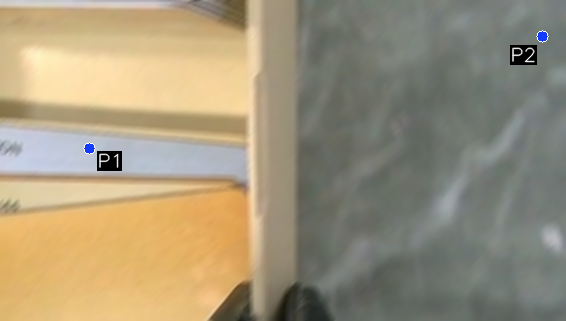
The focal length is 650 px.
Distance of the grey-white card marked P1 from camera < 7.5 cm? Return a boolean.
False
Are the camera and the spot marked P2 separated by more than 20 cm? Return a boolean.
False
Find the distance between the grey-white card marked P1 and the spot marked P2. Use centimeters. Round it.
Approx. 11 cm.
